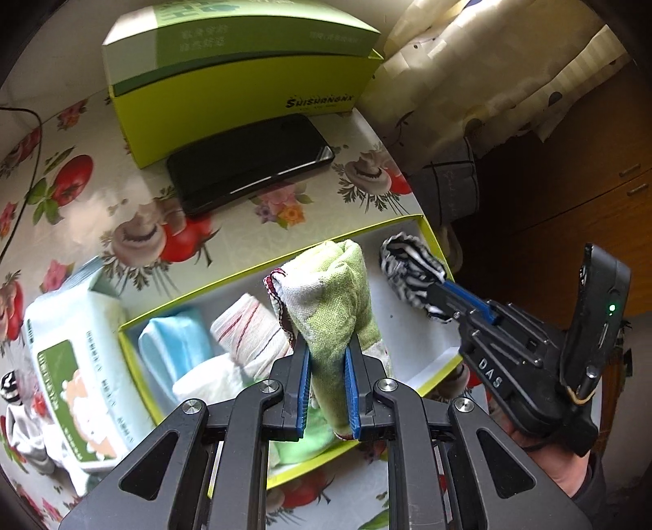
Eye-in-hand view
For the folded green towel @ x=332, y=292 and the spot at pixel x=403, y=294, which is farther from the camera?
Answer:
spot at pixel x=403, y=294
How far does the camera sit from the light green cloth @ x=310, y=440, in cm?
Answer:
16.2
Give me the difference in range between the black phone @ x=247, y=163 and the green box @ x=237, y=69, the first being farther. I need it in cm.
Answer:
6.8
